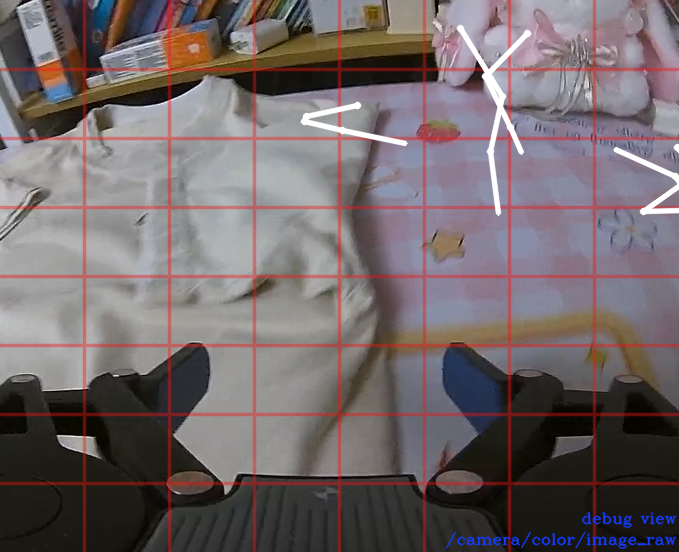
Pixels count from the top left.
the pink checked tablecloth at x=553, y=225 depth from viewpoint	10.2 inches
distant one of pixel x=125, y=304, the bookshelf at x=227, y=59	the bookshelf at x=227, y=59
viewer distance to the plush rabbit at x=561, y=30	11.8 inches
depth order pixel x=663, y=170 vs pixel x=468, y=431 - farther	pixel x=663, y=170
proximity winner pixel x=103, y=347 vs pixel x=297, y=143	pixel x=103, y=347
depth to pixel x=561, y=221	10.3 inches
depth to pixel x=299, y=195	11.4 inches
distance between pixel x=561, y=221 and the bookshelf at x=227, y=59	15.2 inches
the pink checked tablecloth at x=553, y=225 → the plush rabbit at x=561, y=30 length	7.0 inches
